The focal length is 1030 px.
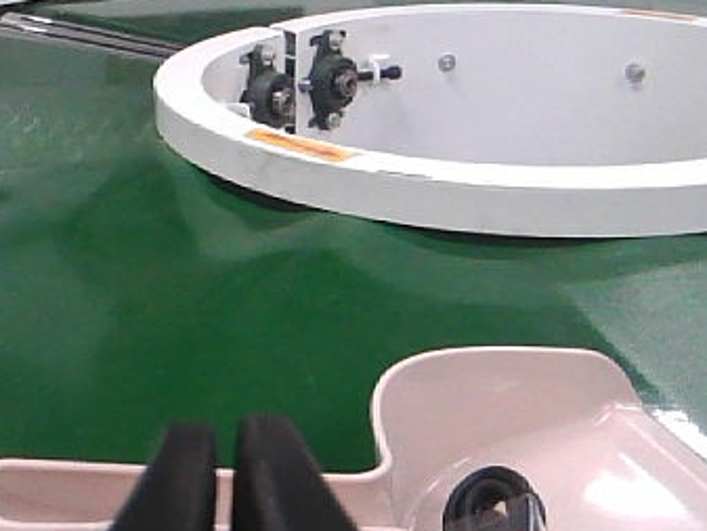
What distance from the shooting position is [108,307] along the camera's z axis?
21.22 inches

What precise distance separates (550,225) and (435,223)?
6.7 cm

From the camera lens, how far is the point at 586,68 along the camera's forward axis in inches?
45.70

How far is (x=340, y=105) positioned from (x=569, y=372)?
2.298ft

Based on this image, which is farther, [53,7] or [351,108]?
[53,7]

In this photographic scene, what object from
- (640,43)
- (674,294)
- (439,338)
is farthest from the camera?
(640,43)

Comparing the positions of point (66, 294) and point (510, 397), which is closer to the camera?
point (510, 397)

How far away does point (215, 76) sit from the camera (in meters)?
0.908

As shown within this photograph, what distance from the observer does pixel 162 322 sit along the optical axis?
1.727ft

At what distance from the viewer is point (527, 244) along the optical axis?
24.93 inches

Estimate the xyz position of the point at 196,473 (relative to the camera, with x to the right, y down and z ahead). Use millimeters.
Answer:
(-15, 20, 100)

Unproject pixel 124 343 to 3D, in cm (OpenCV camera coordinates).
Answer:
(-11.3, 3.9, 50.3)

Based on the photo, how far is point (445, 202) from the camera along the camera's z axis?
631 mm

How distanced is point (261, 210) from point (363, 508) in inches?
15.67

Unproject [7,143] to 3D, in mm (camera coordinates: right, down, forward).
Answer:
(-271, -96, 787)

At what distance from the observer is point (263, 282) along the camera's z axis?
57.4 centimetres

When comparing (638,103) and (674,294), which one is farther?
(638,103)

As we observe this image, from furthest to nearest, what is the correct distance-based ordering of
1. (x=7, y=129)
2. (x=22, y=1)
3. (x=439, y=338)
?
(x=22, y=1) > (x=7, y=129) > (x=439, y=338)

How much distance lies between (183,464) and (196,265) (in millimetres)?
496

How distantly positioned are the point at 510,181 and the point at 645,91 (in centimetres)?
57.1

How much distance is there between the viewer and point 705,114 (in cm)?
107.9

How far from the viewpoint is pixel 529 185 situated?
2.046 feet

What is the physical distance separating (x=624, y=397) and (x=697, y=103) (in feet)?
2.304
